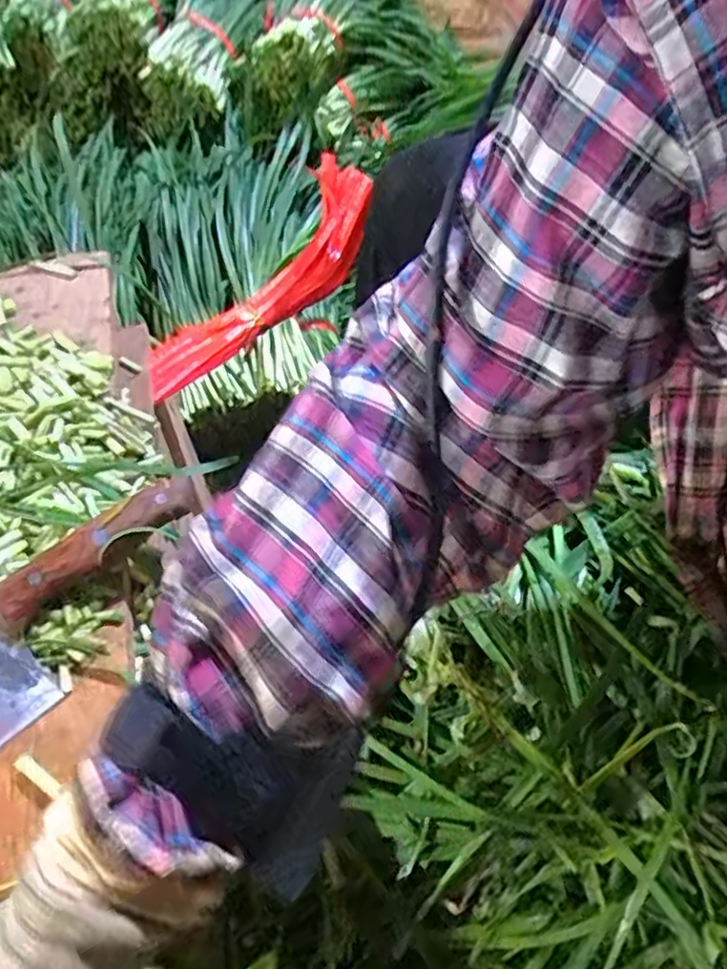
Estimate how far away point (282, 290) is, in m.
0.550
